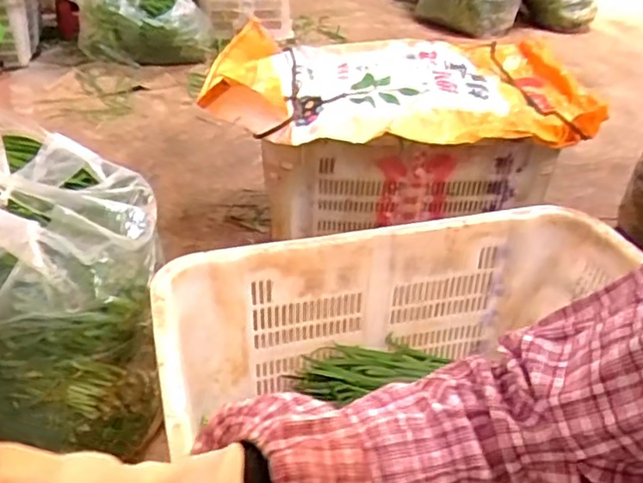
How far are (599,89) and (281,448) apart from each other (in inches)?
97.90

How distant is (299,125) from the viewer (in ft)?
3.929

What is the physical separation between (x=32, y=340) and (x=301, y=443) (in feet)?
2.143

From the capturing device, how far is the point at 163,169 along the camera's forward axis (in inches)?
70.89

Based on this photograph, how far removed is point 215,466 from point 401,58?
128.4 centimetres

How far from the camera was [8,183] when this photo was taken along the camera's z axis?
2.973 feet

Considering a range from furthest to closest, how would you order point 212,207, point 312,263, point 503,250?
point 212,207, point 503,250, point 312,263

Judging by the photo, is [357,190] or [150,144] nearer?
[357,190]

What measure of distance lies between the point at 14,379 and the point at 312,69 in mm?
950

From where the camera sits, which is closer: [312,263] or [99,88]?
[312,263]

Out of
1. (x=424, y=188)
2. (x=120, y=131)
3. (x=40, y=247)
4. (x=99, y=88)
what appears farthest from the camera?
(x=99, y=88)

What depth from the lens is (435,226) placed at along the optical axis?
0.935 metres

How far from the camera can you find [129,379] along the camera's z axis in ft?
2.940

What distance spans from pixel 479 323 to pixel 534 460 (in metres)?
0.754

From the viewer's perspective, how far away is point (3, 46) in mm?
2269

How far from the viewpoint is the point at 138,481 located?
27.9 centimetres

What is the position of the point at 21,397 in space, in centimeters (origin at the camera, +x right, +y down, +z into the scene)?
(-43.8, 22.8, 89.3)

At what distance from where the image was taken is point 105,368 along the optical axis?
0.873 m

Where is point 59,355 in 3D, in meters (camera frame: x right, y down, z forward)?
(-0.362, 0.157, 0.848)

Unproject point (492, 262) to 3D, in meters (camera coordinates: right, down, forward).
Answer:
(0.272, 0.033, 1.001)

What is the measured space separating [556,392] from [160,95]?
2.109m

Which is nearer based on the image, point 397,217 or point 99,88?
point 397,217

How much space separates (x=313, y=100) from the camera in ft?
4.283
